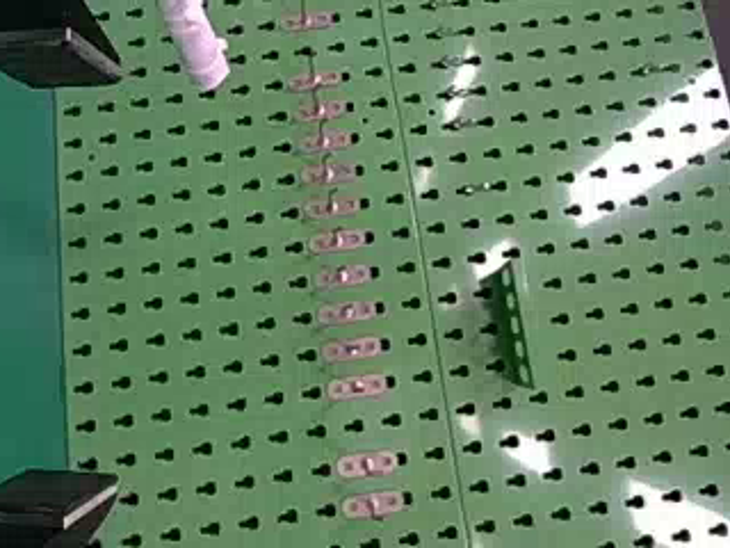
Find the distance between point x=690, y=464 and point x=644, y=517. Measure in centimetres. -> 9.4
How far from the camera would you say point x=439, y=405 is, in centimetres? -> 65.4
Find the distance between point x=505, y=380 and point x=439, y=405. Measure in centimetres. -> 9.6
